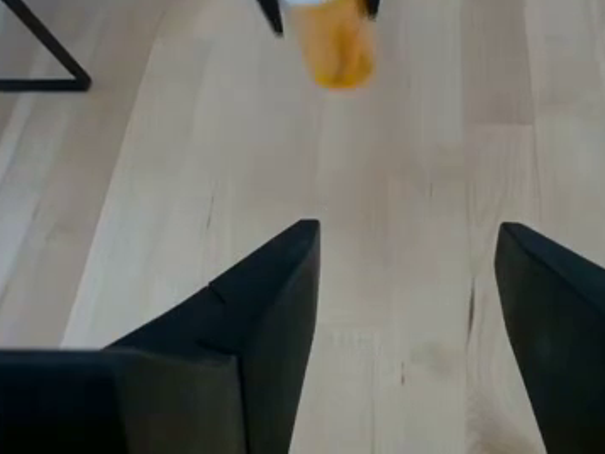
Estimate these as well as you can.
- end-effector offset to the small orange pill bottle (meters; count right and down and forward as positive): -0.025, -0.031, 0.154
